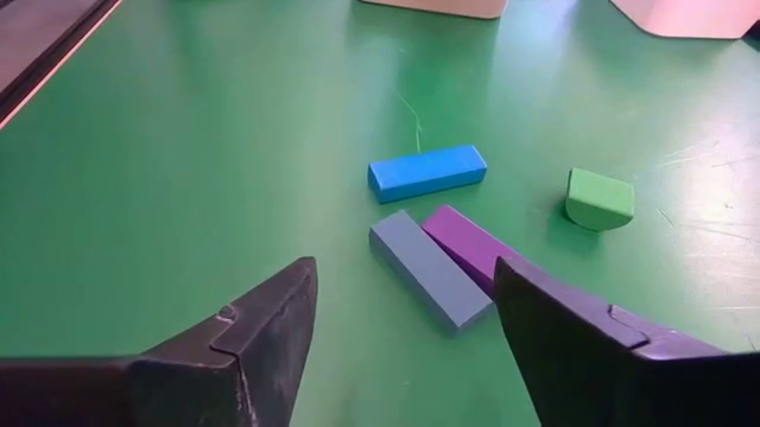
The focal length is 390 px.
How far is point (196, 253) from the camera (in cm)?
21.7
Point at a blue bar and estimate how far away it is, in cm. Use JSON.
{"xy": [429, 172], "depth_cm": 24.9}
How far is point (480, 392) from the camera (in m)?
0.18
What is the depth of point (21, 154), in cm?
25.9
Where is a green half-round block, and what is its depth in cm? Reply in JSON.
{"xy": [600, 197], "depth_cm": 23.3}
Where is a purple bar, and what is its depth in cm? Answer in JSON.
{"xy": [473, 246], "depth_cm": 21.2}
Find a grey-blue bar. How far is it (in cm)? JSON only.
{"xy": [430, 269], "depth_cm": 20.2}
